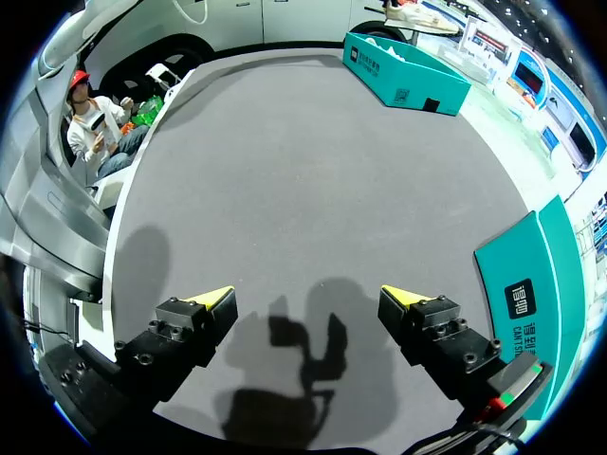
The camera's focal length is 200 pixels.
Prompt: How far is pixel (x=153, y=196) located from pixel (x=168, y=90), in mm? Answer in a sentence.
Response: The distance from pixel (x=153, y=196) to pixel (x=168, y=90) is 1699 mm.

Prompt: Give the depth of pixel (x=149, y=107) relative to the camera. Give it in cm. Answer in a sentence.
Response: Seen from the camera, pixel (x=149, y=107) lies at a depth of 125.2 cm.

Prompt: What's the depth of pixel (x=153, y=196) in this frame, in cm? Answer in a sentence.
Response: Along the camera's viewing axis, pixel (x=153, y=196) is 29.0 cm out.

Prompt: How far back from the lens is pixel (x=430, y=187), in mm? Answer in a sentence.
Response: Seen from the camera, pixel (x=430, y=187) lies at a depth of 308 mm.

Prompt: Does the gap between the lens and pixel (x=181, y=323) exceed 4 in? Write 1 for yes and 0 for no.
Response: 0

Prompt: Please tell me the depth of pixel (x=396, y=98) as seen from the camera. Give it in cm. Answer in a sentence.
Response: Along the camera's viewing axis, pixel (x=396, y=98) is 40.8 cm out.

